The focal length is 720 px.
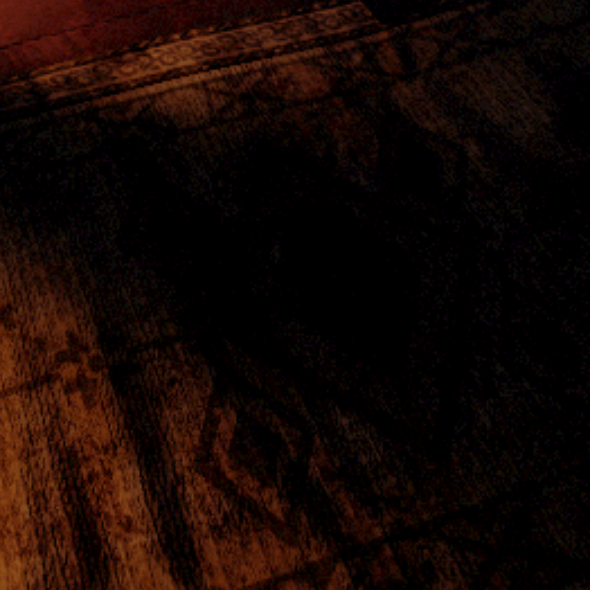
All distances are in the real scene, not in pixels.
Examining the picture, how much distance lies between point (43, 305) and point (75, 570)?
1.91 ft

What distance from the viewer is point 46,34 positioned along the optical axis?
2167 millimetres

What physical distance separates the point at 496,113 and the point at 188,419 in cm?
128

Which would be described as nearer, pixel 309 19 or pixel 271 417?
pixel 271 417

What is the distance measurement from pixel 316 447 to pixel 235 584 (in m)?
0.32

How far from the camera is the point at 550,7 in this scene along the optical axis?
2487 millimetres

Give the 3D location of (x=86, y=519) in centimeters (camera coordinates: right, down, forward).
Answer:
(-44, 46, 157)

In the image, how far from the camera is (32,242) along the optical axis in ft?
5.92

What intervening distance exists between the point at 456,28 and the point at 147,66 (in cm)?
101

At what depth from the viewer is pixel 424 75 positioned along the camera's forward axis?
7.44 ft

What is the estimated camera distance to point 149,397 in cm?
170

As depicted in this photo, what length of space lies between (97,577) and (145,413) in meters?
0.34

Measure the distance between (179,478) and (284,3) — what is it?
1.58 metres

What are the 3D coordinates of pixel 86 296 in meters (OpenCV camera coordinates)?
(-0.52, 0.00, 1.77)

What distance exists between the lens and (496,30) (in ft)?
7.89

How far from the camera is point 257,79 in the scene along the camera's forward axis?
7.11 ft

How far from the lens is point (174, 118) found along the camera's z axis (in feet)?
6.73

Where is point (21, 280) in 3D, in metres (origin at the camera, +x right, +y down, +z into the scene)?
(-0.69, -0.03, 1.76)

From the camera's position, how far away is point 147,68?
6.99ft
